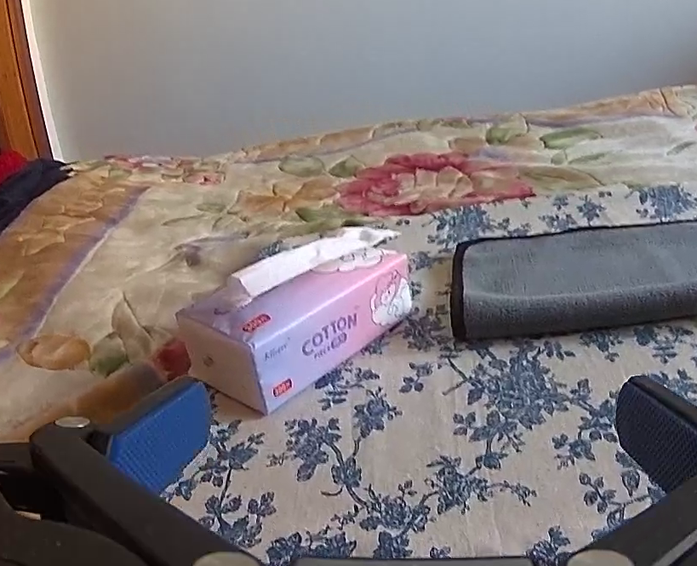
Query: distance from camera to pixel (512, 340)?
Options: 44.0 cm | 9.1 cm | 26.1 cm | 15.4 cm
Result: 44.0 cm
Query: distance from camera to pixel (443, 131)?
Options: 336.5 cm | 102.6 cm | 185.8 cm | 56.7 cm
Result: 102.6 cm
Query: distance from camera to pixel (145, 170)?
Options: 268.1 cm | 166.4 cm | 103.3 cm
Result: 103.3 cm
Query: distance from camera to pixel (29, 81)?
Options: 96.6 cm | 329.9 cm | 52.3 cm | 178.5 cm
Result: 178.5 cm
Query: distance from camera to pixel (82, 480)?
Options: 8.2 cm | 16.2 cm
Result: 8.2 cm
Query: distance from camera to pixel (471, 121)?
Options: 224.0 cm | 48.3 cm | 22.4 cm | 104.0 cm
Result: 104.0 cm
